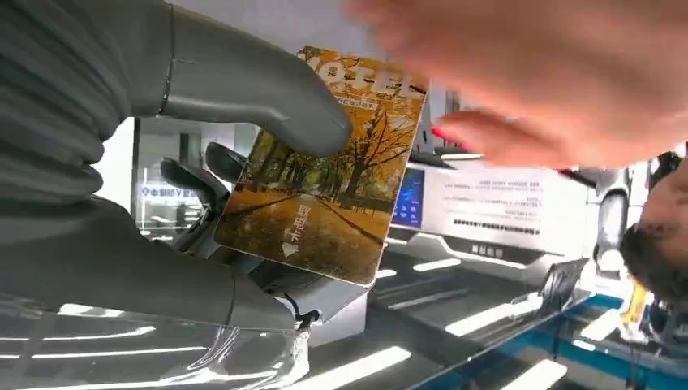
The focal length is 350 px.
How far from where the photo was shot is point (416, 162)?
4.068 ft

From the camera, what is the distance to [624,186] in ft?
4.663

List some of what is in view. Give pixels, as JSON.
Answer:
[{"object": "card", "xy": [324, 191]}]

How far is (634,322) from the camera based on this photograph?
4.792ft
